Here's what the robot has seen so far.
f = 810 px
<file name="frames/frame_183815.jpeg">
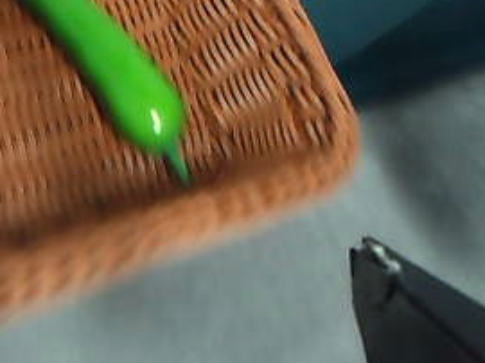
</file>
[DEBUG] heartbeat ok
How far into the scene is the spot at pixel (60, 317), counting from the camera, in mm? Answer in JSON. {"estimate_mm": 337}
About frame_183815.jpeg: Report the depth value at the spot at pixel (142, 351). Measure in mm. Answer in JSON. {"estimate_mm": 344}
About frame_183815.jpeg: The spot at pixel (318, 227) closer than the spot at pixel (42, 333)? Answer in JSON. {"estimate": false}
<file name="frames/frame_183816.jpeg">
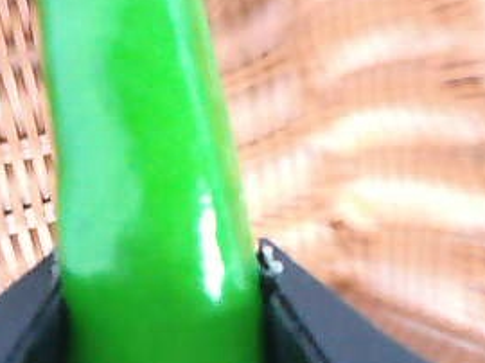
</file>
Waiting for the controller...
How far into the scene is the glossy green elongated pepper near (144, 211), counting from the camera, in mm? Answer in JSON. {"estimate_mm": 99}
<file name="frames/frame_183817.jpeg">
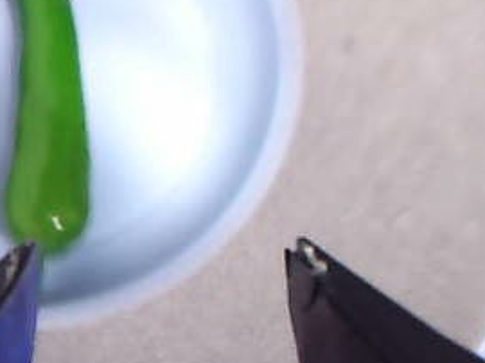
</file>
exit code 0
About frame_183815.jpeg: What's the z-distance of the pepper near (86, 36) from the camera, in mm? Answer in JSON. {"estimate_mm": 340}
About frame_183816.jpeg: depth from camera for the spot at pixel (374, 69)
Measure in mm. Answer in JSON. {"estimate_mm": 216}
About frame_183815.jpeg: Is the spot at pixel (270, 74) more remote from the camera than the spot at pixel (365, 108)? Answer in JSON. {"estimate": false}
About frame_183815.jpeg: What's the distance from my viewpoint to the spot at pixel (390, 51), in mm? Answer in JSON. {"estimate_mm": 441}
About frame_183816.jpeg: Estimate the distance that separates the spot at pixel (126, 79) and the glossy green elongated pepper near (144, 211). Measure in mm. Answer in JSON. {"estimate_mm": 16}
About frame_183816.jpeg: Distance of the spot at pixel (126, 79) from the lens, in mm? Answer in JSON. {"estimate_mm": 100}
